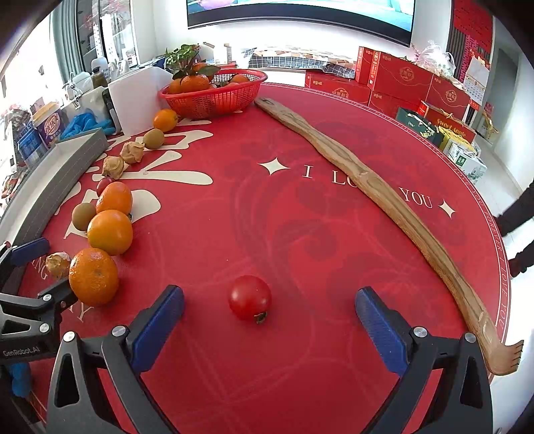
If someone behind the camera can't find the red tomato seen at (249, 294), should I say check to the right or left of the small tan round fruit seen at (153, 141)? right
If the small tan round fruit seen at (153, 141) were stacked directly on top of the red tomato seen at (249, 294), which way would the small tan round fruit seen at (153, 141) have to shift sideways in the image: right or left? right
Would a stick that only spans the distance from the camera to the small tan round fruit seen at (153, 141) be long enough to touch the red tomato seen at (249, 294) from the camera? yes
